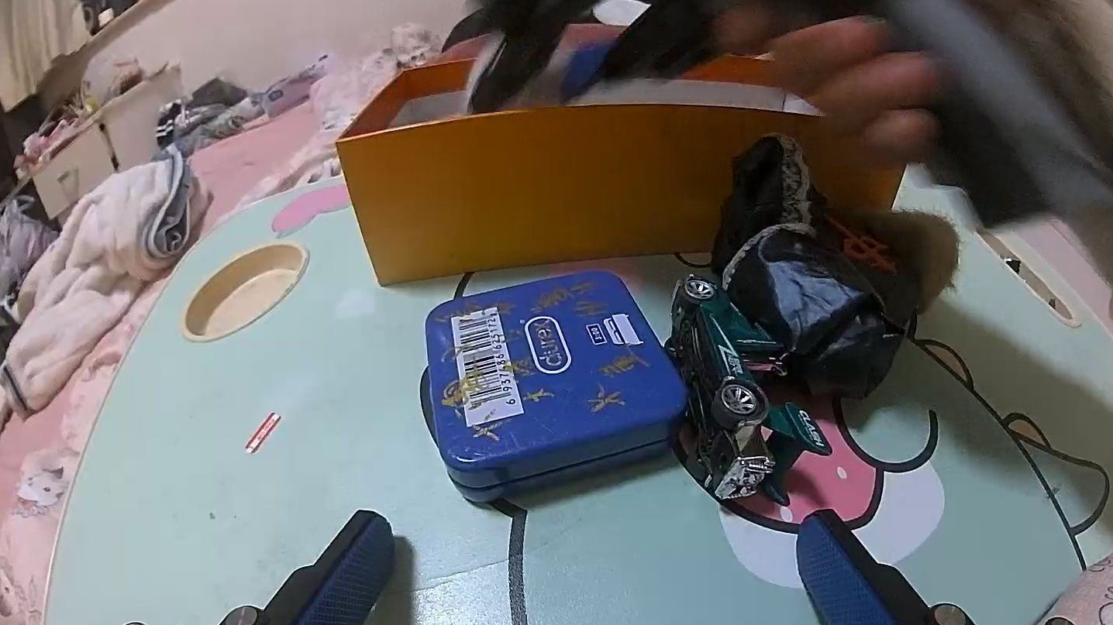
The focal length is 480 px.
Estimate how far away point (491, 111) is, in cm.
16.4
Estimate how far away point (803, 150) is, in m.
0.16
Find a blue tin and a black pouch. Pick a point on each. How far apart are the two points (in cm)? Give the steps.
Blue tin: at (550, 378), depth ≈ 12.1 cm
Black pouch: at (800, 266), depth ≈ 12.7 cm
Difference across the image ≈ 7.8 cm
Depth difference = 12.7 - 12.1 = 0.6 cm
Distance = √(difference across the image² + depth difference²) = √(7.8² + 0.6²) = 7.8 cm
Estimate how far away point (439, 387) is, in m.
0.12
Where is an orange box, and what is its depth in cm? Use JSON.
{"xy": [508, 189], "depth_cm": 16.2}
